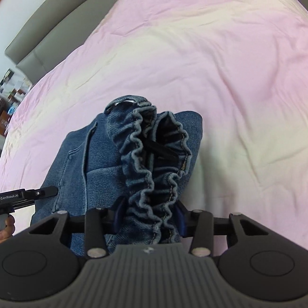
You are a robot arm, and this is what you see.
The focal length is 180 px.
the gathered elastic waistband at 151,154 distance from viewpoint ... 0.139 m
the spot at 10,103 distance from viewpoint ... 1.685 m
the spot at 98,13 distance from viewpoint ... 0.799 m
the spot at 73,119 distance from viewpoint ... 0.550 m
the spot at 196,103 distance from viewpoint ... 0.331 m
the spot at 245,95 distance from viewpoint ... 0.282 m
